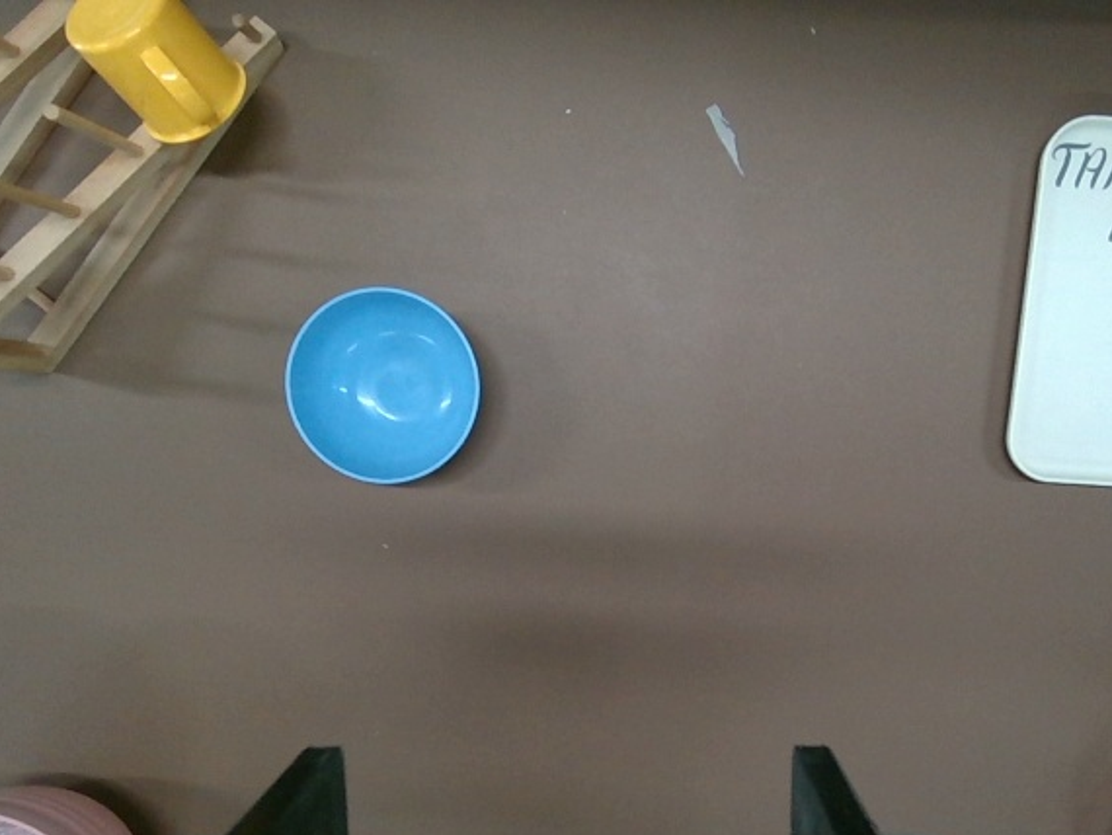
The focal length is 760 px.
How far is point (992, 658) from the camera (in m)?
0.59
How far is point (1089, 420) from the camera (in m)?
0.56
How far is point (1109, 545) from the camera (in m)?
0.58
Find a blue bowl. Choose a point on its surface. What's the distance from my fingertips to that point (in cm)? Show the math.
Where the fingertips would meet: at (571, 762), depth ≈ 16.4 cm
Blue bowl: at (381, 361), depth ≈ 55.3 cm
Ahead = object depth - fingertip depth = 55.3 - 16.4 = 38.9 cm
Right of the fingertips ≈ -16.4 cm
Down from the fingertips ≈ -14.7 cm
Straight-line distance = √(ahead² + right² + down²) = √(38.9² + (-16.4)² + (-14.7)²) = 44.7 cm
